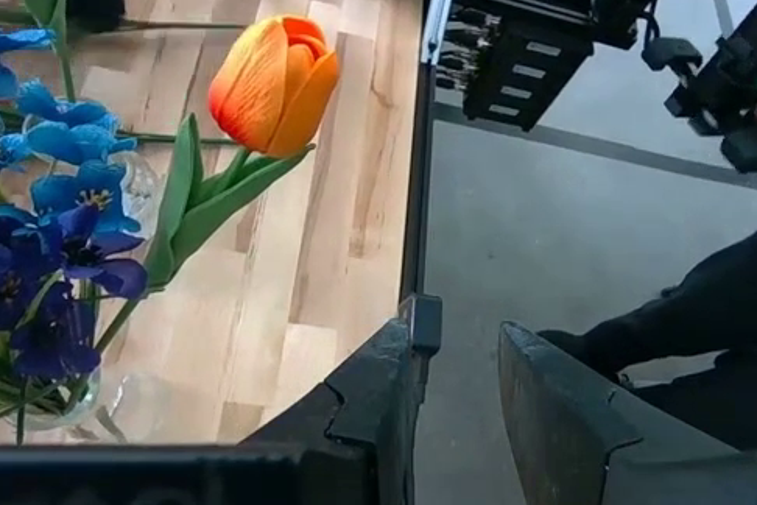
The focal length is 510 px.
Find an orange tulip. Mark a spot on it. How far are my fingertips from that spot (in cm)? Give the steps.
Where the fingertips would meet: at (461, 348), depth ≈ 11.0 cm
Orange tulip: at (274, 83), depth ≈ 14.6 cm
Forward = object depth - fingertip depth = 14.6 - 11.0 = 3.6 cm
Right of the fingertips ≈ -5.1 cm
Down from the fingertips ≈ -7.0 cm
Total distance = √(forward² + right² + down²) = √(3.6² + (-5.1)² + (-7.0)²) = 9.4 cm
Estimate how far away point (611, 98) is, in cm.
202.2
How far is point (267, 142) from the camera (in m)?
0.16
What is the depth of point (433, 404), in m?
1.35
